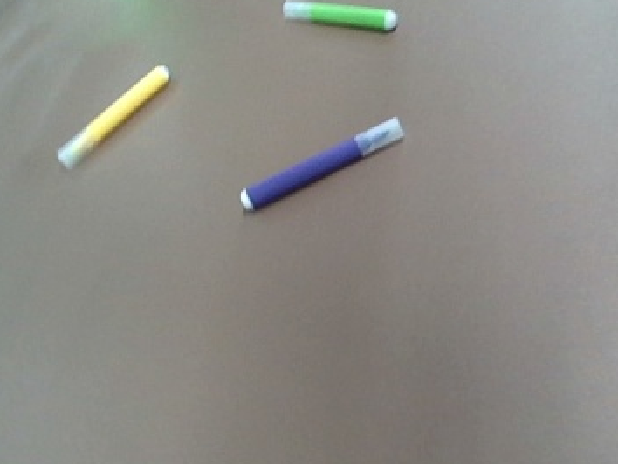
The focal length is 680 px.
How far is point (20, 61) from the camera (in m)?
0.775
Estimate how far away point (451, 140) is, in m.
0.496
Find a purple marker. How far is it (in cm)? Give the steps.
Position in the image: (384, 133)
Opposite edges: (242, 203), (400, 127)
Size in the image = √((400 - 242)² + (203 - 127)²) = 175 px
True size ≈ 13.2 cm
Depth = focal length · true size / size in the image = 680 · 13.2 / 175 = 51.3 cm
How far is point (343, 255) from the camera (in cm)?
45.7
